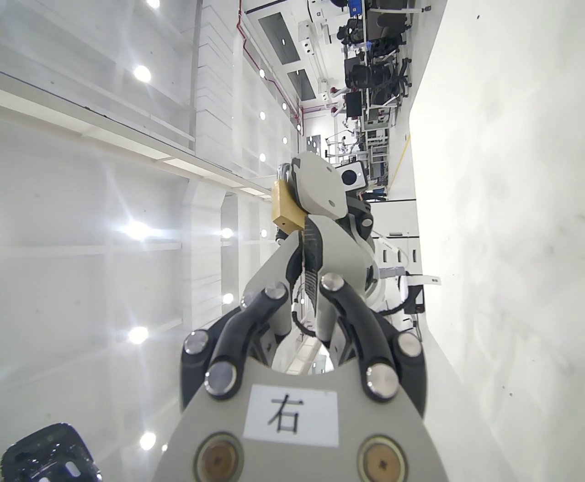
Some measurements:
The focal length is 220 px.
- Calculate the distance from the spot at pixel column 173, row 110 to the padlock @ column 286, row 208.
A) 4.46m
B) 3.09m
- A)
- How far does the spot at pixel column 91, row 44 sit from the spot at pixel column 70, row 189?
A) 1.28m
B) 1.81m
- B)
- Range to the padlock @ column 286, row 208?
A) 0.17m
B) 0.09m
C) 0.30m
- A)
